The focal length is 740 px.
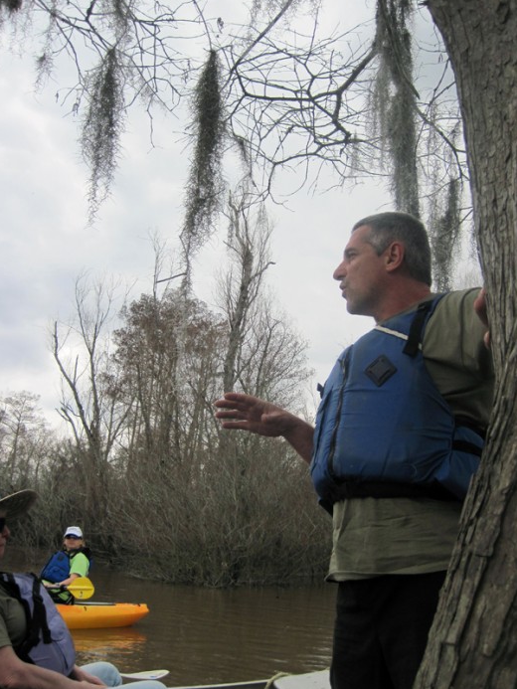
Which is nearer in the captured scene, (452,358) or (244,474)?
(452,358)

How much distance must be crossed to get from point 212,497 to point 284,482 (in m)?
1.92

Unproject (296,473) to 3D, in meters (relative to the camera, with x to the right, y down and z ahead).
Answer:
(0.99, 3.34, 19.05)

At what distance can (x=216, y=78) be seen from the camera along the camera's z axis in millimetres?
2789

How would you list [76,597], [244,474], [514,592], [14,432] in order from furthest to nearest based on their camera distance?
[14,432] → [244,474] → [76,597] → [514,592]

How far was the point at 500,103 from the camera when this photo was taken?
161 cm

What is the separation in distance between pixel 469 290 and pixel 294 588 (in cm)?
1767

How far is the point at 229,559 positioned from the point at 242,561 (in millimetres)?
393

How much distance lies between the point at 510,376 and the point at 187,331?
1474 mm

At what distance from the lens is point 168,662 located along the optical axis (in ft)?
31.3

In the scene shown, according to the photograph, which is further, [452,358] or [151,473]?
[151,473]

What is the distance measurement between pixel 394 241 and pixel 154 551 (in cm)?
1745

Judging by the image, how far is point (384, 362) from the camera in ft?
6.42

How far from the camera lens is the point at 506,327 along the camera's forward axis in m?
1.48

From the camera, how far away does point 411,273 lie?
2.27 m

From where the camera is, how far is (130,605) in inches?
455

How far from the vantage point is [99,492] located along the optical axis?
23057mm

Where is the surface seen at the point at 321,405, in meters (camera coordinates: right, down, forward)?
(0.18, 0.17, 2.11)

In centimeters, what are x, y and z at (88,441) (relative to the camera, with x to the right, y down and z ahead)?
(-571, 328, 2489)

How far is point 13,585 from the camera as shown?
9.34 feet

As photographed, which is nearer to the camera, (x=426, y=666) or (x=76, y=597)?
(x=426, y=666)

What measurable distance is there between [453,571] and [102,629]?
1142 centimetres

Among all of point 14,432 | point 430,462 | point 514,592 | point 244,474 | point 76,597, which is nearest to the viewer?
point 514,592
